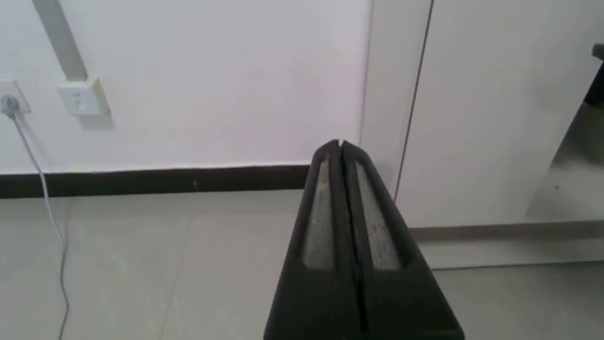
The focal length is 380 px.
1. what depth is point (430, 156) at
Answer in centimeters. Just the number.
49.7
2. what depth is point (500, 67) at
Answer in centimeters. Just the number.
42.3
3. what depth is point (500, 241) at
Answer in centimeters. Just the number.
69.2
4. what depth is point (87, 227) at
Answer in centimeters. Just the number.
73.5
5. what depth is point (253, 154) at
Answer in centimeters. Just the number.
75.6
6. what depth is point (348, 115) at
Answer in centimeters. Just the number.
71.5
